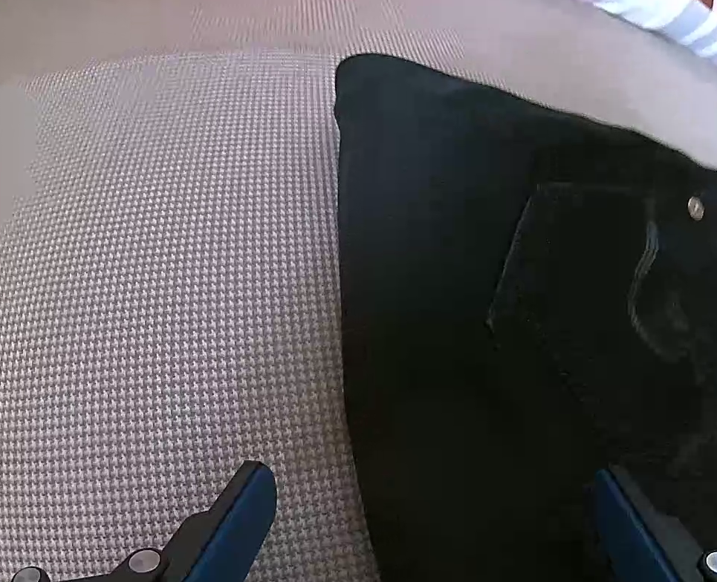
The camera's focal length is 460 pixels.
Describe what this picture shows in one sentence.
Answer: A dark garment with a pocket and a metal button lies on a light, finely patterned fabric surface, with two gripper fingers reaching in from the bottom and a bit of striped material at the top right.
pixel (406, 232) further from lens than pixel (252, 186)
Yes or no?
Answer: no
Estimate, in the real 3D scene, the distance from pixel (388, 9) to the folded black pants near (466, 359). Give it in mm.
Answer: 272 millimetres
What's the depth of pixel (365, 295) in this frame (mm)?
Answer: 150 millimetres
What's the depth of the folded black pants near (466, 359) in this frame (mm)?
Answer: 142 millimetres
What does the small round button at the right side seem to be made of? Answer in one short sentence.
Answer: It seems to be made of metal.
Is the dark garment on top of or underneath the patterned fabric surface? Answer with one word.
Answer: On
